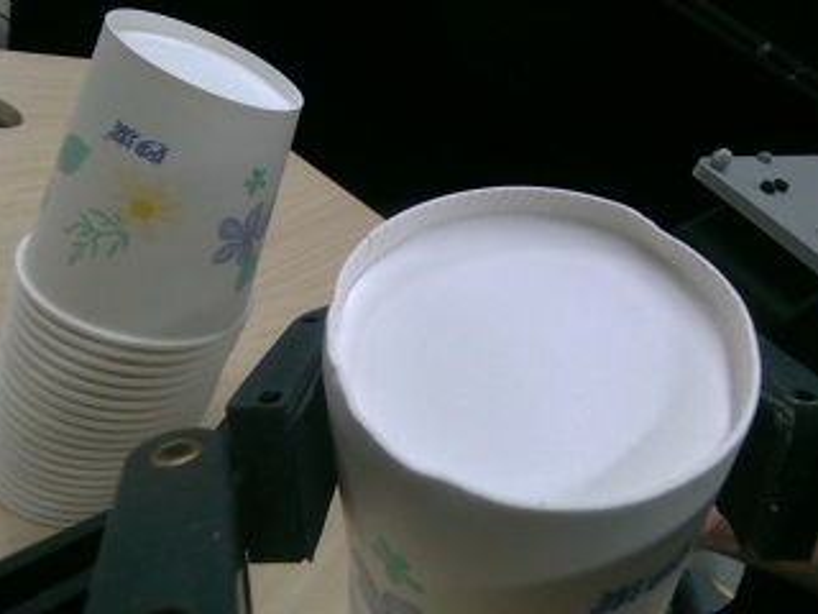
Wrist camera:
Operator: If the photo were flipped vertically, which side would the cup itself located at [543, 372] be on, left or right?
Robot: right
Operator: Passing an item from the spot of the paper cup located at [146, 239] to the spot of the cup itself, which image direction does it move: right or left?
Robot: right
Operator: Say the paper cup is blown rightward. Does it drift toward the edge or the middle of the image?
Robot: the middle
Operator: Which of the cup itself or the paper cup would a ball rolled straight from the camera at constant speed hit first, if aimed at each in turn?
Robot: the cup itself
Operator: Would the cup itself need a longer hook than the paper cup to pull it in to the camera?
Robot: no
